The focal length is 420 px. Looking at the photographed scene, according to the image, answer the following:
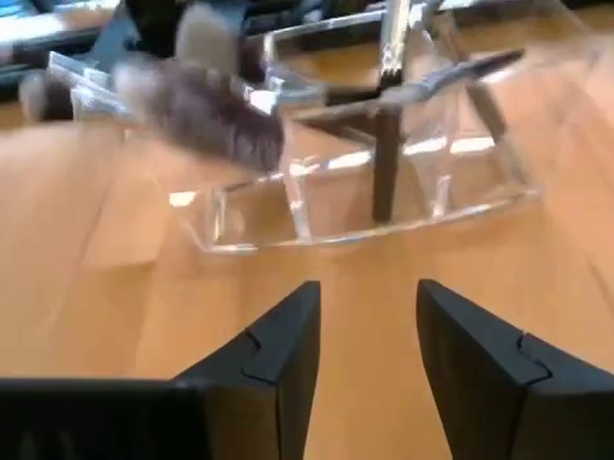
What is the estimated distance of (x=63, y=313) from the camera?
222 mm

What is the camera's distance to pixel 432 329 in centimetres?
8.9

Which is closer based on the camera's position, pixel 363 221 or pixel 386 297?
pixel 386 297

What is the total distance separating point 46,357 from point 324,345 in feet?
0.448

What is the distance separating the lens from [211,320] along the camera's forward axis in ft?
0.670

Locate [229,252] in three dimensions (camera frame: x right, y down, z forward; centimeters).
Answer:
(-4.2, 1.2, 23.0)

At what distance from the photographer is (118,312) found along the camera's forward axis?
216mm

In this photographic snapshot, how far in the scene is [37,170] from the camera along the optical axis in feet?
1.025

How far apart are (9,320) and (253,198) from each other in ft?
0.477

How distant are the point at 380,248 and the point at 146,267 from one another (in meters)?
0.129

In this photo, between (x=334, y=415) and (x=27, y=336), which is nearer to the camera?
(x=334, y=415)

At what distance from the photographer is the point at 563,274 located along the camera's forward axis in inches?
7.49

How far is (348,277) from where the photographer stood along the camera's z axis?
0.207 metres

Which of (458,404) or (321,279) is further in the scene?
(321,279)

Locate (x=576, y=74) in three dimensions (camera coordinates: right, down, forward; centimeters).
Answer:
(19.7, -11.3, 29.3)

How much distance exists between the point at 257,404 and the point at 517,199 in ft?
0.691

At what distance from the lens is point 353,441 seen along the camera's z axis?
158 mm
